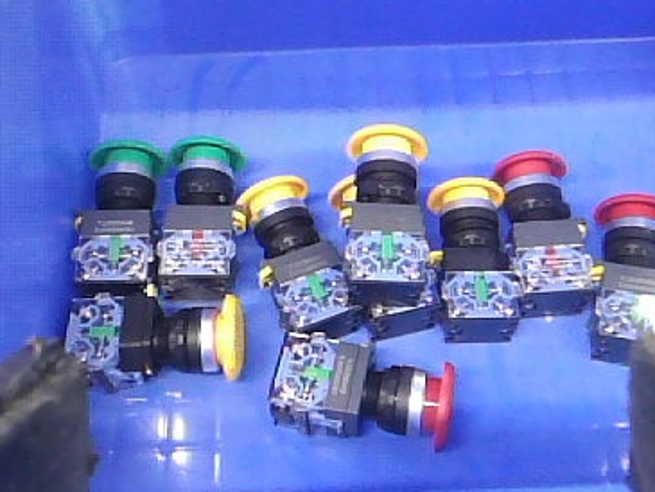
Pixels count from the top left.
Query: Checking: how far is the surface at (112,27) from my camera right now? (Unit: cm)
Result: 48.3 centimeters
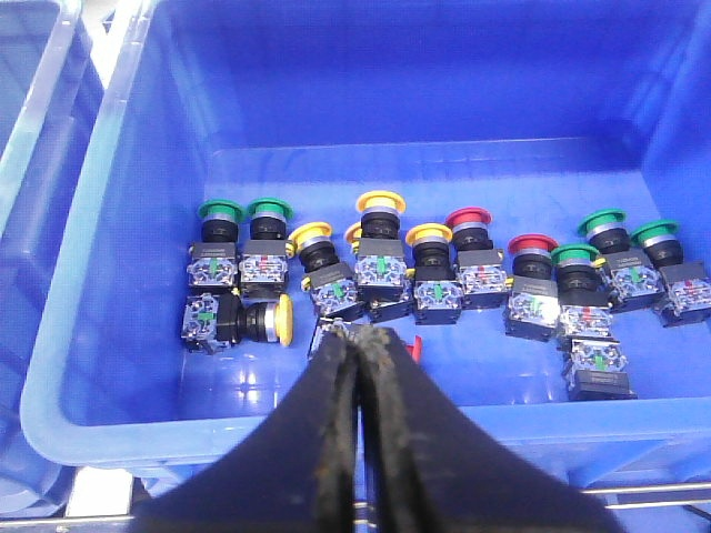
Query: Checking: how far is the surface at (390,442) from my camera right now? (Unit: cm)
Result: 7.5 centimeters
